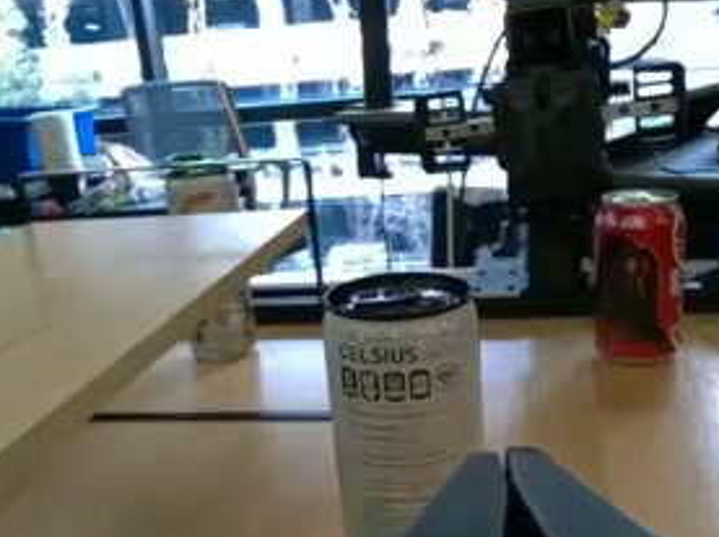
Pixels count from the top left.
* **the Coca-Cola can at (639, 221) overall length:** 4.9 in
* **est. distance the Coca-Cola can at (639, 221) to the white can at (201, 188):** 13.2 in
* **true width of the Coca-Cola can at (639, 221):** 2.4 in
